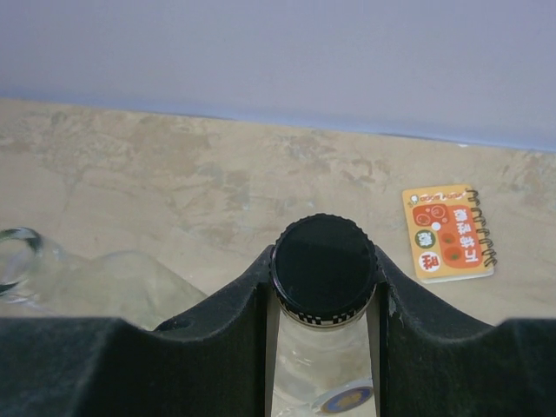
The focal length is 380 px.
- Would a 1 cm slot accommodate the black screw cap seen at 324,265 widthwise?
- No.
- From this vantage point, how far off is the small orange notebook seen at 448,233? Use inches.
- 16.1 in.
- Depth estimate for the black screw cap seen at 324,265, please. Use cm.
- 10.2 cm.
